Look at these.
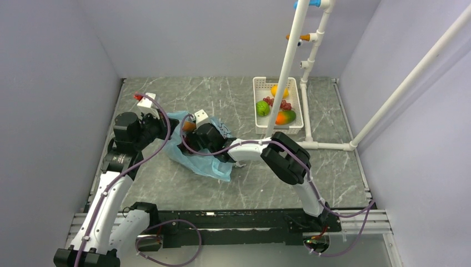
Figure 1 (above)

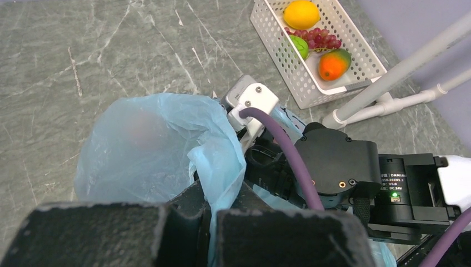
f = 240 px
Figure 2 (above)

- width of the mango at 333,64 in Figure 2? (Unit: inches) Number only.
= 3.1
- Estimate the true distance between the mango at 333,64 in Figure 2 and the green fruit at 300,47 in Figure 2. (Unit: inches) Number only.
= 3.5
